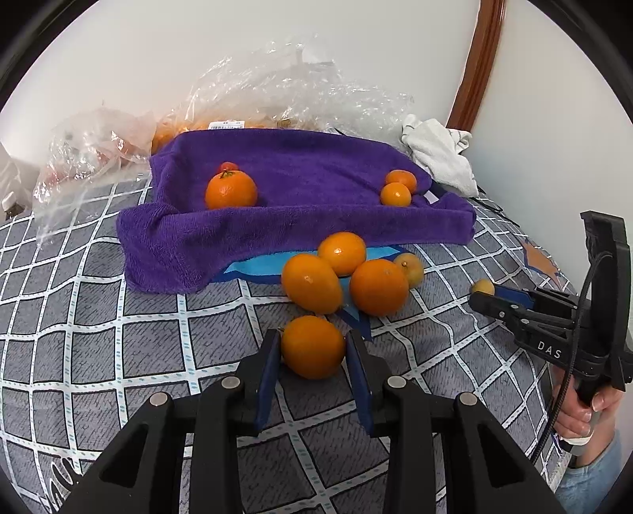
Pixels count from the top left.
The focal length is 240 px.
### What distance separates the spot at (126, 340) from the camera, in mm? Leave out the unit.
103

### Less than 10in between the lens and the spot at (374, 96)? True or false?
False

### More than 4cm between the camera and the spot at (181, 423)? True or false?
True

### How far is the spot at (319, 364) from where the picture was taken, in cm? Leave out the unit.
11

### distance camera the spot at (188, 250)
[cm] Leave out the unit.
13

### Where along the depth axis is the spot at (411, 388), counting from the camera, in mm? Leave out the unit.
73

